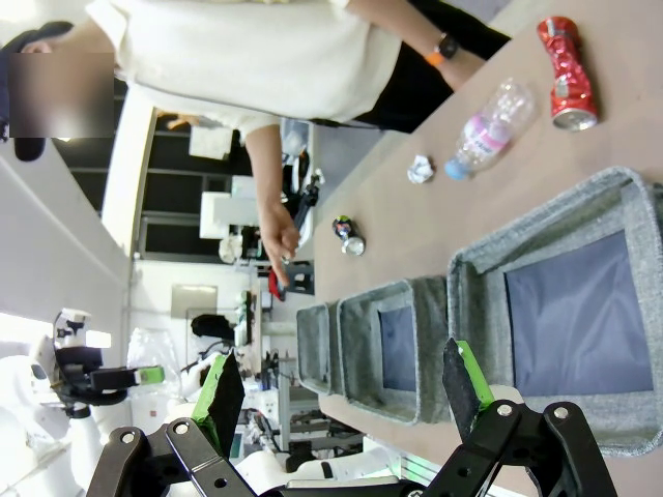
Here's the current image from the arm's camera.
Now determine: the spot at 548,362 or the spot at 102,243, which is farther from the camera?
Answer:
the spot at 102,243
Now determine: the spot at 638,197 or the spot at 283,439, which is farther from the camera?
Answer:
the spot at 283,439
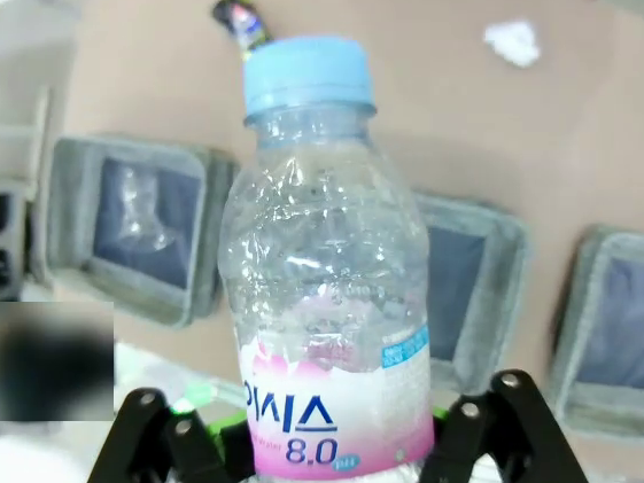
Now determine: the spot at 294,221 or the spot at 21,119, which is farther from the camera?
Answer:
the spot at 21,119
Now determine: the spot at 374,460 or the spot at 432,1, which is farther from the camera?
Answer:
the spot at 432,1
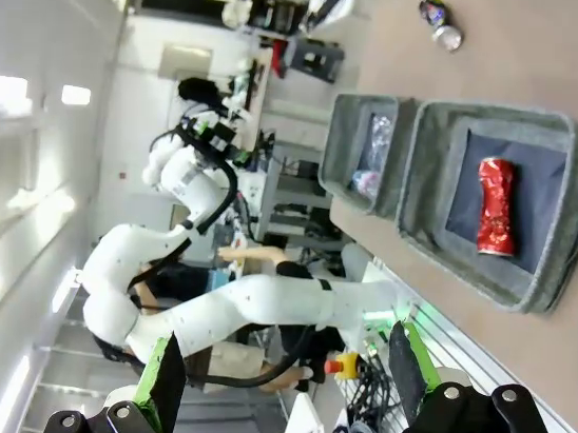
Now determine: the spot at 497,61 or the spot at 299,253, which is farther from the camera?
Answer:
the spot at 299,253
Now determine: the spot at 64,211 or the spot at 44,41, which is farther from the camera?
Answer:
the spot at 64,211
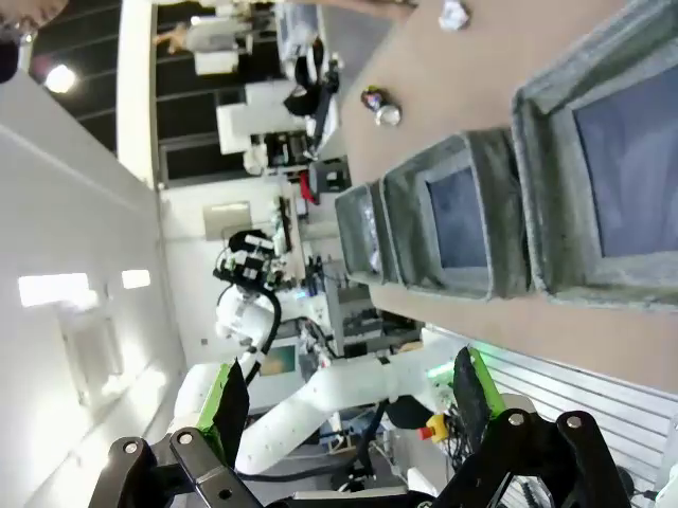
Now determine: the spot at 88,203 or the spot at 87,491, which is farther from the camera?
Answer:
the spot at 88,203
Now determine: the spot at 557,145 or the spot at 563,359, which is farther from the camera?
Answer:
the spot at 563,359
